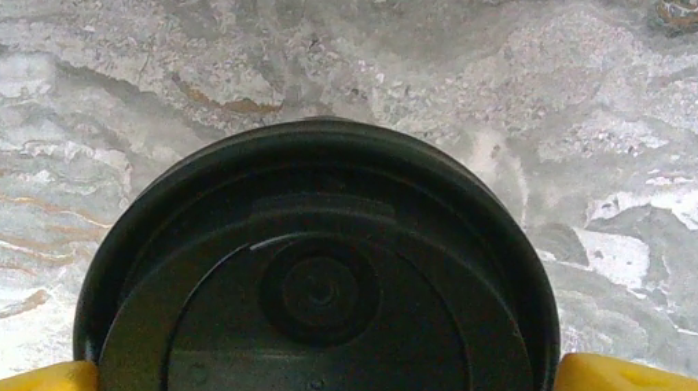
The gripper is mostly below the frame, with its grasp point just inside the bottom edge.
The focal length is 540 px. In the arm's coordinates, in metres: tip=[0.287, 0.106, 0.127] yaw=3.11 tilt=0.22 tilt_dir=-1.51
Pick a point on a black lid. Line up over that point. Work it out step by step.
Black lid: pixel (320, 306)
Going straight down, the gripper lands at: (330, 384)
Error right in the picture ≈ -0.001 m
Error up in the picture ≈ 0.018 m
Picture right, in the arm's axes = (cos(yaw), sin(yaw)) = (cos(3.11), sin(3.11)) = (-1.000, 0.032)
Picture up, in the arm's axes = (-sin(yaw), cos(yaw)) = (-0.032, -1.000)
Move = error right × picture right + error up × picture up = -0.001 × (-1.000, 0.032) + 0.018 × (-0.032, -1.000) = (0.000, -0.018) m
Target = tip + move = (0.287, 0.106) + (0.000, -0.018) = (0.287, 0.088) m
Length of the move = √(0.000² + (-0.018)²) = 0.018 m
Lined up before the move (within 0.02 m)? 0.018 < 0.02, so yes
